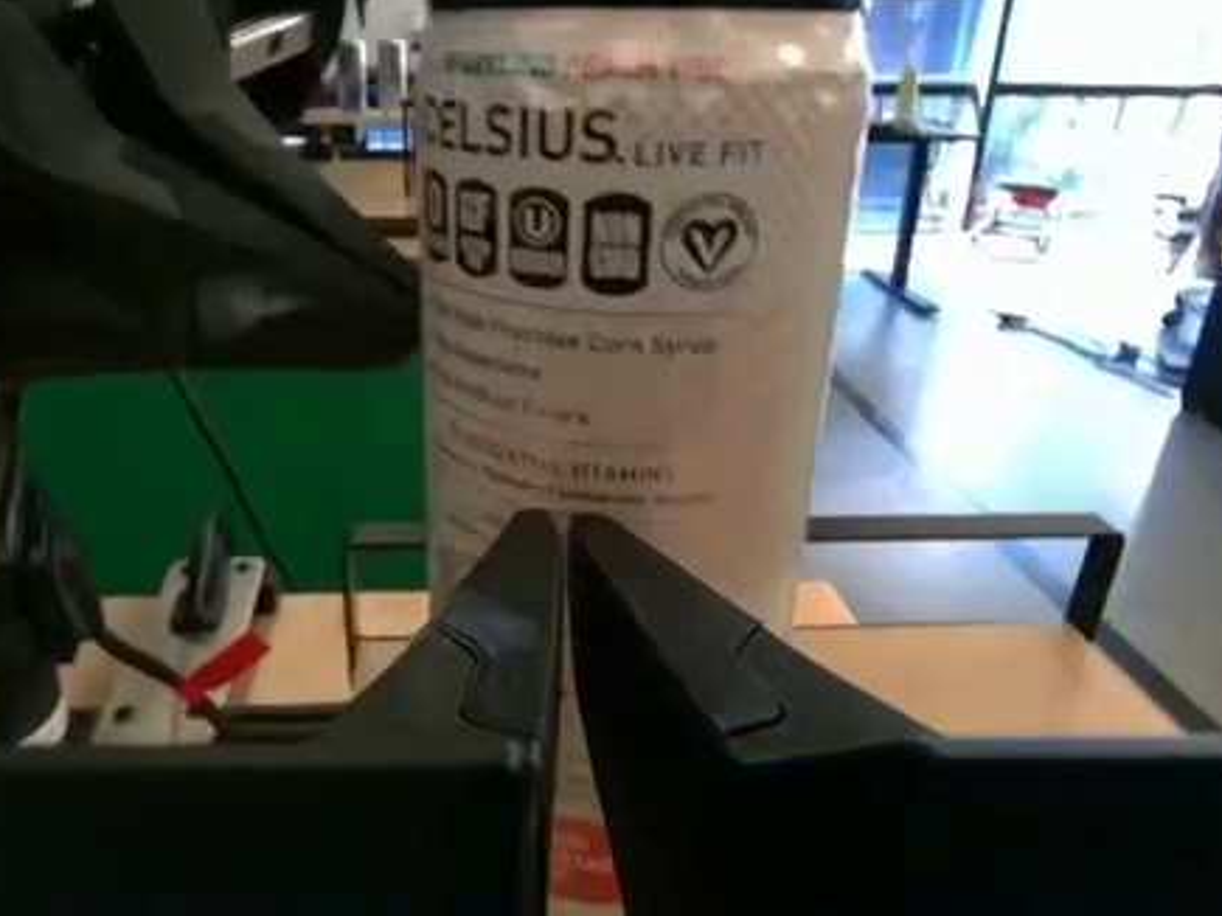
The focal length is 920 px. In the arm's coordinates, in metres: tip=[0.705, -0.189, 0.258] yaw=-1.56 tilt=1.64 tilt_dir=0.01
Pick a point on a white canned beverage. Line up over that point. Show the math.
White canned beverage: pixel (647, 110)
Spot straight below the gripper: (584, 558)
Offset right in the picture ≈ 0.002 m
Offset up in the picture ≈ -0.003 m
Picture right, in the arm's axes = (cos(yaw), sin(yaw)) = (cos(-1.56), sin(-1.56)) = (0.011, -1.000)
Picture up, in the arm's axes = (-sin(yaw), cos(yaw)) = (1.000, 0.011)
Move = offset right × picture right + offset up × picture up = 0.002 × (0.011, -1.000) + (-0.003) × (1.000, 0.011) = (-0.003, -0.002) m
Target = tip + move = (0.705, -0.189) + (-0.003, -0.002) = (0.702, -0.191) m
Distance to move = √((-0.003)² + (-0.002)²) = 0.004 m
Already lined up (within 0.02 m)? 0.004 < 0.02, so yes
